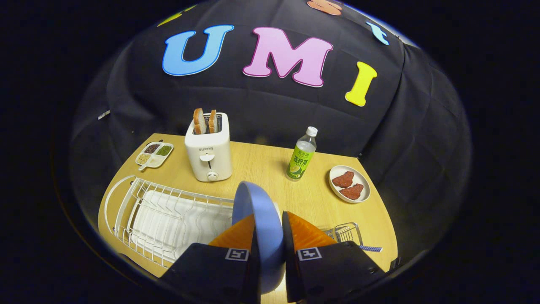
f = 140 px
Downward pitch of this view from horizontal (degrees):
39 degrees
